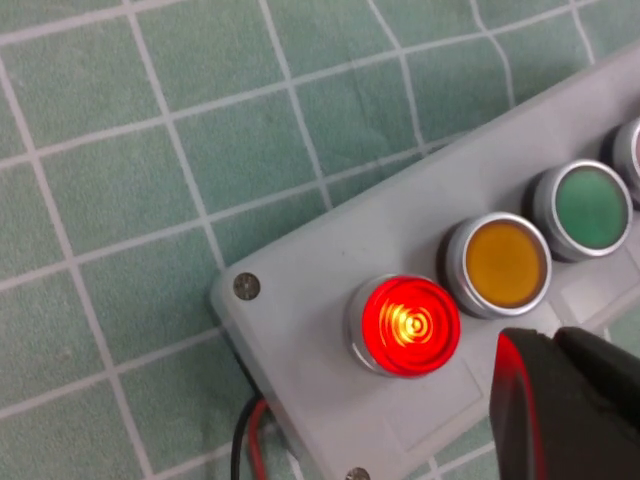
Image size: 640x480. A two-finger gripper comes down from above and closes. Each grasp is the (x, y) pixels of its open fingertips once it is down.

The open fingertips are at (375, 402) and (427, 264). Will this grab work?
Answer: Yes

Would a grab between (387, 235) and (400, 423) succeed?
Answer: Yes

